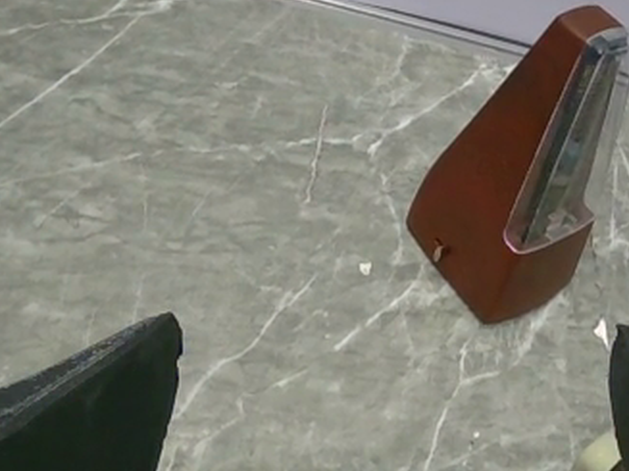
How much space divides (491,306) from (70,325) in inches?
10.24

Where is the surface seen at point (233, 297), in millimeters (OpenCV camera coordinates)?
(-50, 39, 488)

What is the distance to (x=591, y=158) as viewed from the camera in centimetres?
44.1

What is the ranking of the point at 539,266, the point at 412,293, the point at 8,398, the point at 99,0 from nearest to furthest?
the point at 8,398 → the point at 539,266 → the point at 412,293 → the point at 99,0

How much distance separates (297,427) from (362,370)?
2.24 inches

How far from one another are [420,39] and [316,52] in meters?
0.106

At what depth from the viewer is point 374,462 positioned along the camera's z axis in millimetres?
435

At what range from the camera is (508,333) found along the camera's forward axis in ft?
1.661

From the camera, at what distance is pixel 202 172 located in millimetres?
546

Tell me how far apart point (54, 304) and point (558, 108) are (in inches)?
12.32

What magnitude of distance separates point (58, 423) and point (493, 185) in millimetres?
387

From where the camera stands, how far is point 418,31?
0.697 m

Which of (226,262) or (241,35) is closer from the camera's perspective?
(226,262)

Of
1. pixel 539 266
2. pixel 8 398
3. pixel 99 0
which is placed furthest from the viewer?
pixel 99 0

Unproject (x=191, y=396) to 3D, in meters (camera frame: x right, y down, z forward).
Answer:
(-0.069, 0.092, 0.443)

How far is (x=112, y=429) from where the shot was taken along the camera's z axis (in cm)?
12.3

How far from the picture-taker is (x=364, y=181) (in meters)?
0.569

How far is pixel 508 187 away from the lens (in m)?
0.450

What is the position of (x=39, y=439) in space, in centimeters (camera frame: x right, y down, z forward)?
(-3.5, 2.6, 10.2)

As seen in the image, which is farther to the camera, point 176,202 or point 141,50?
point 141,50

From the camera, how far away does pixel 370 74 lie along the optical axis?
64.6 cm

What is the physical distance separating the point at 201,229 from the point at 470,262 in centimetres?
18.0
